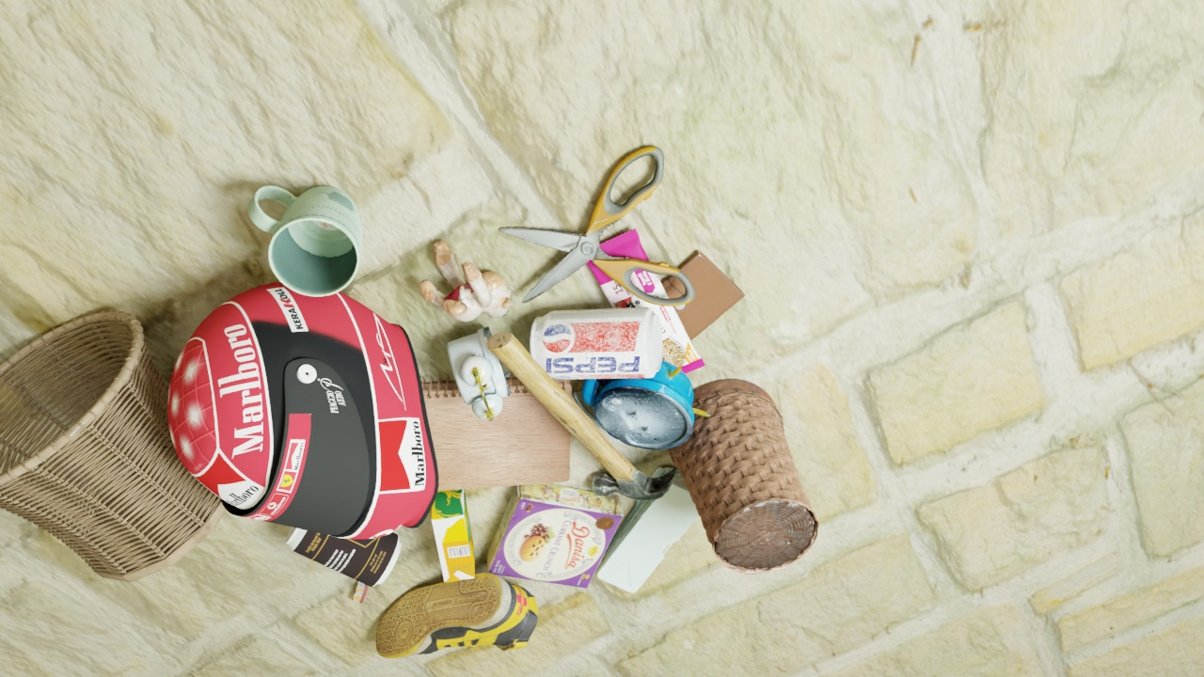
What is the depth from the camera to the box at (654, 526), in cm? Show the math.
Edge pixels: (682, 480), (600, 579)
True span across the view ≈ 17.6 cm
Span in the image = √((682 - 600)² + (579 - 480)²) = 129 px
Focal length ≈ 860 px
Distance = focal length · true span / span in the image = 860 · 17.6 / 129 = 117.3 cm
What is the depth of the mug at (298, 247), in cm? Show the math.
Edge pixels: (250, 219), (360, 219)
True span across the view ≈ 10.7 cm
Span in the image = 360 - 250 = 110 px
Distance = focal length · true span / span in the image = 860 · 10.7 / 110 = 83.7 cm
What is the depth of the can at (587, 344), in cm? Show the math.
Edge pixels: (529, 345), (662, 342)
True span across the view ≈ 14.8 cm
Span in the image = √((662 - 529)² + (345 - 342)²) = 133 px
Distance = focal length · true span / span in the image = 860 · 14.8 / 133 = 95.7 cm
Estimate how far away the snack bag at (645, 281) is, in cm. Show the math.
Edge pixels: (614, 235), (687, 373)
True span across the view ≈ 17.8 cm
Span in the image = √((687 - 614)² + (373 - 235)²) = 156 px
Distance = focal length · true span / span in the image = 860 · 17.8 / 156 = 98.1 cm
